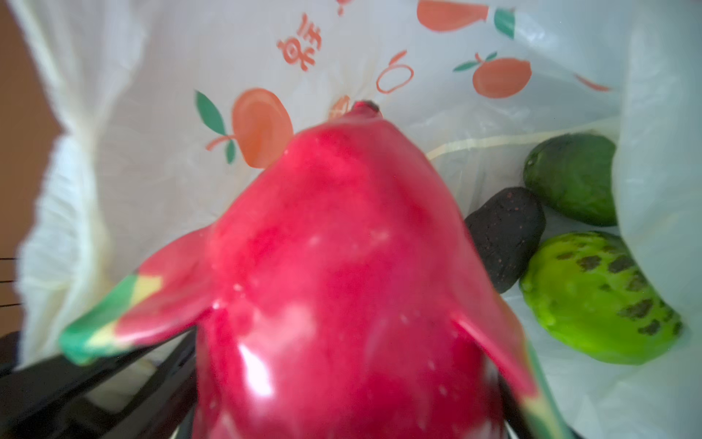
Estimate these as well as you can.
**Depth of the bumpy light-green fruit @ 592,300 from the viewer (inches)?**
5.6 in.

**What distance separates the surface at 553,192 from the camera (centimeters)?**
18.0 cm.

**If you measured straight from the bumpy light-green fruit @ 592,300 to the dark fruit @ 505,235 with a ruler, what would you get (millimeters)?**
55 mm.

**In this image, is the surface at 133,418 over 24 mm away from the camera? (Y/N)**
Y.

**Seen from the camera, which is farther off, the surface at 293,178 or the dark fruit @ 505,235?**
The dark fruit @ 505,235.

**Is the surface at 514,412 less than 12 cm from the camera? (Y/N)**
Y.

